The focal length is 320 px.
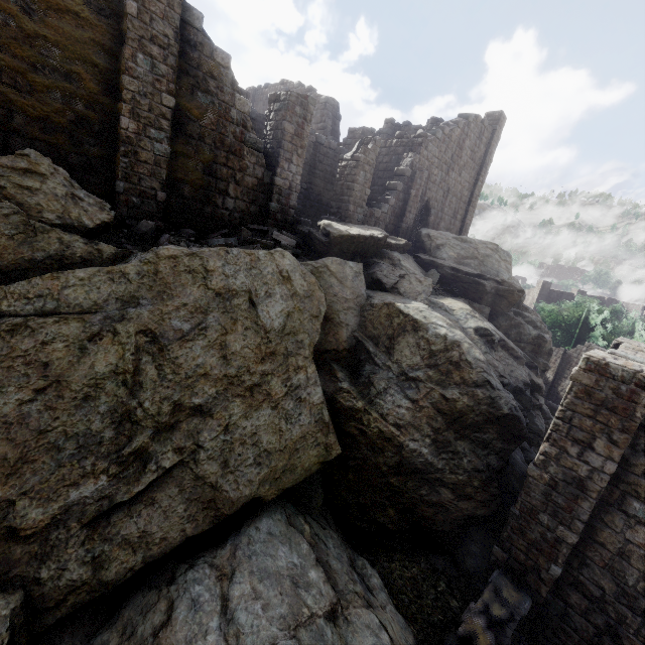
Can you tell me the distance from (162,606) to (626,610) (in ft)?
31.6

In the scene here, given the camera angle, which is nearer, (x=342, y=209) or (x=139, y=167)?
(x=139, y=167)

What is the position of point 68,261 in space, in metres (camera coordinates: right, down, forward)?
(-5.31, -1.27, 6.73)

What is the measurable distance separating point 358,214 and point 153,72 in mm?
10289

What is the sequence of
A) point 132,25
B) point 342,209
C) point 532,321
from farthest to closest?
point 532,321
point 342,209
point 132,25

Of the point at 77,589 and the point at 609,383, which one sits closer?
the point at 77,589

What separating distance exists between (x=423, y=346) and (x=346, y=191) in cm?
986

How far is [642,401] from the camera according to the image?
654 centimetres

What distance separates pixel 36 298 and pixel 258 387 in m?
4.58

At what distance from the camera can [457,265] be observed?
18.4 metres

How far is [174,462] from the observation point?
6.49 meters

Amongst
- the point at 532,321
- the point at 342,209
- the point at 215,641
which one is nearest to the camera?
the point at 215,641

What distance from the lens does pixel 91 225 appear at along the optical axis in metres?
7.11

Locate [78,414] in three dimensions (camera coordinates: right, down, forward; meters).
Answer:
(-4.42, 1.67, 5.83)

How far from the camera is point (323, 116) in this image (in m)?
24.6

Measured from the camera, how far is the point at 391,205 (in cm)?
1902

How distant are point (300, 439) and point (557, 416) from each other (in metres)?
6.15

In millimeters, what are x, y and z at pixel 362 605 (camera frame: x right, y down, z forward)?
(823, 5845, 6668)

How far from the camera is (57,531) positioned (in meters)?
5.43

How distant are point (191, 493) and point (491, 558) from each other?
26.8 feet

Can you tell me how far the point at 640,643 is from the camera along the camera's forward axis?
6.87 m

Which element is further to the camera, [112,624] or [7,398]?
[112,624]

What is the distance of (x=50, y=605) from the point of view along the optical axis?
5281 mm
